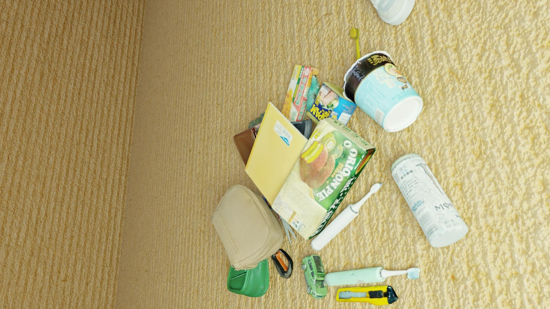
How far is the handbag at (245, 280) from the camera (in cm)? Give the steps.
Opposite edges: (227, 278), (269, 278)
True span ~ 10.7 cm
Apparent span = 269 - 227 = 42 px
Focal length ~ 390 px
Depth = focal length * true span / apparent span = 390 * 10.7 / 42 = 99.4 cm
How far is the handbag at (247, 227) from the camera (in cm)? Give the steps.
Opposite edges: (230, 187), (265, 259)
True span ~ 19.6 cm
Apparent span = sqrt((265 - 230)**2 + (259 - 187)**2) = 80 px
Depth = focal length * true span / apparent span = 390 * 19.6 / 80 = 95.6 cm
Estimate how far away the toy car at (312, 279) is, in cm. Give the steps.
Opposite edges: (309, 255), (319, 298)
True span ~ 9.3 cm
Apparent span = sqrt((319 - 309)**2 + (298 - 255)**2) = 44 px
Depth = focal length * true span / apparent span = 390 * 9.3 / 44 = 82.4 cm
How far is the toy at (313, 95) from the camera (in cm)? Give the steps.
Opposite edges: (317, 76), (307, 111)
True span ~ 8.7 cm
Apparent span = sqrt((317 - 307)**2 + (111 - 76)**2) = 36 px
Depth = focal length * true span / apparent span = 390 * 8.7 / 36 = 94.2 cm
